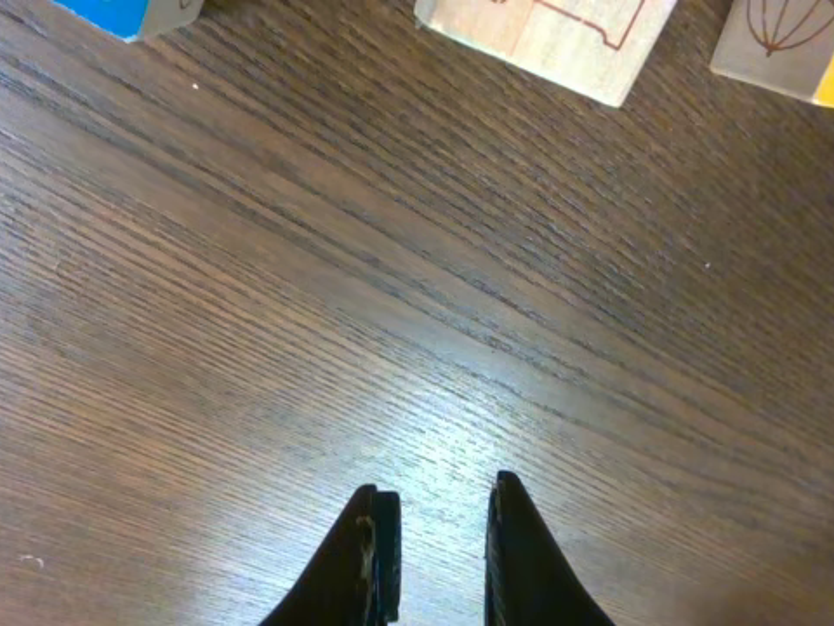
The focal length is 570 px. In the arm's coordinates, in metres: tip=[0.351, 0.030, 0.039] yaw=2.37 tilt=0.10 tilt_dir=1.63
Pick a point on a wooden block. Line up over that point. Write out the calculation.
Wooden block: at (579, 42)
Spot straight below the gripper: (405, 351)
Error right in the picture ≈ 0.023 m
Error up in the picture ≈ 0.071 m
Picture right, in the arm's axes = (cos(yaw), sin(yaw)) = (cos(2.37), sin(2.37)) = (-0.717, 0.697)
Picture up, in the arm's axes = (-sin(yaw), cos(yaw)) = (-0.697, -0.717)
Move = error right × picture right + error up × picture up = 0.023 × (-0.717, 0.697) + 0.071 × (-0.697, -0.717) = (-0.066, -0.035) m
Goal = tip + move = (0.351, 0.030) + (-0.066, -0.035) = (0.285, -0.005) m
Length of the move = √((-0.066)² + (-0.035)²) = 0.075 m
Lined up to begin with (within 0.02 m)? 0.075 ≥ 0.02, so no
